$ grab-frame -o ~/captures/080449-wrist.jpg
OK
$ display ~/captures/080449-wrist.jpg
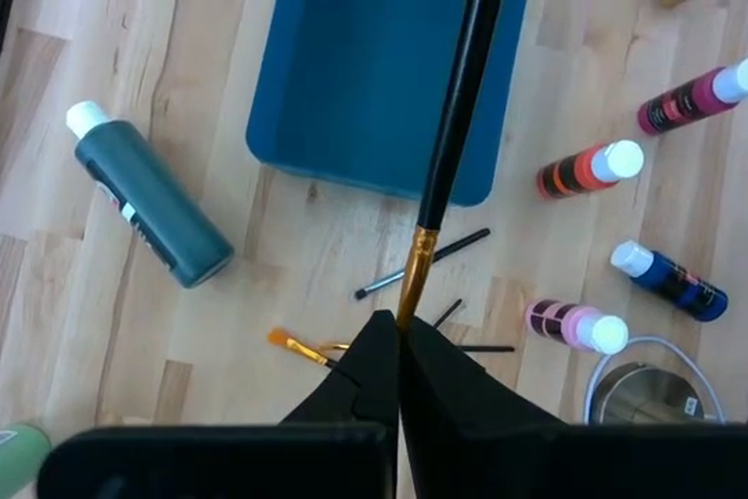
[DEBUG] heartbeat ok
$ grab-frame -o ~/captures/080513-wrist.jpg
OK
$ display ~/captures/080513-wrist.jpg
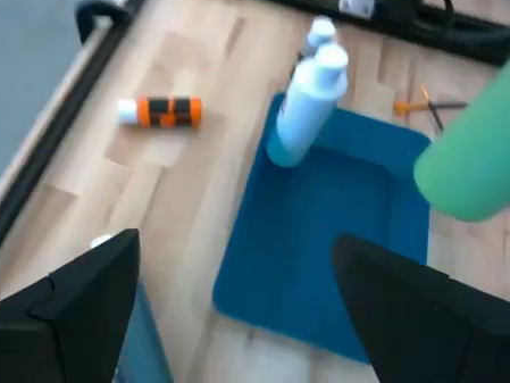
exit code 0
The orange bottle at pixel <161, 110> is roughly 3.6 cm across.
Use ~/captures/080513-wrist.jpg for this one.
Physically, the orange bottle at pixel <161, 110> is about 9.9 cm in length.
